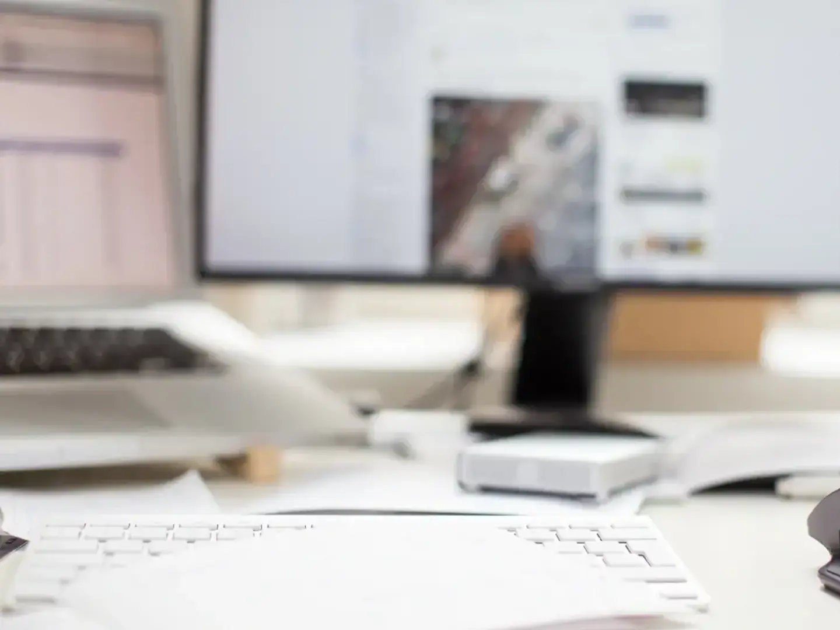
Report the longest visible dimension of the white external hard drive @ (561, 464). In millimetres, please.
Maybe 111 millimetres.
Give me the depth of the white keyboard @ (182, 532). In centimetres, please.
Looks like 72 centimetres.
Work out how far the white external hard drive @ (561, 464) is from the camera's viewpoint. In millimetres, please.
Roughly 844 millimetres from the viewpoint.
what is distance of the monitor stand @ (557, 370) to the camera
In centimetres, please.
The camera is 109 centimetres from the monitor stand @ (557, 370).
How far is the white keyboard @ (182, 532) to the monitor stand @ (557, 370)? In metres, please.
roughly 0.41 metres
